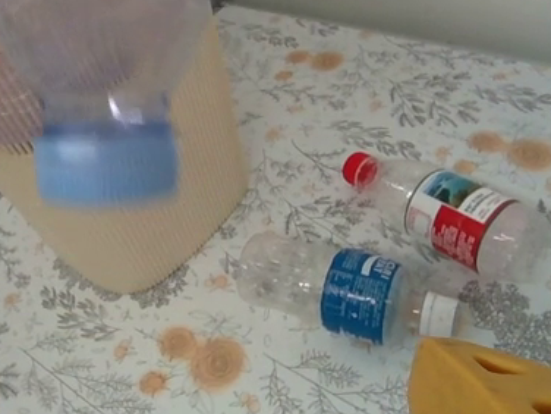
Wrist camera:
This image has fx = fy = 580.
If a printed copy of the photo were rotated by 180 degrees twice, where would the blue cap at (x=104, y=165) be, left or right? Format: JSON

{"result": "left"}

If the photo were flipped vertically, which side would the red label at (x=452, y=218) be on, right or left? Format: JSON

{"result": "right"}

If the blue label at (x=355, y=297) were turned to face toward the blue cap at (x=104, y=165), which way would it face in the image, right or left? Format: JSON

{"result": "left"}

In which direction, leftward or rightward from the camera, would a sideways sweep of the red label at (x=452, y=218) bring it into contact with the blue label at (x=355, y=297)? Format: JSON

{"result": "leftward"}

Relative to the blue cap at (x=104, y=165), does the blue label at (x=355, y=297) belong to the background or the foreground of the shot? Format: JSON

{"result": "the background"}

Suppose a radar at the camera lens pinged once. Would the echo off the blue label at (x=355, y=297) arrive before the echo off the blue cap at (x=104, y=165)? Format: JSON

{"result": "no"}

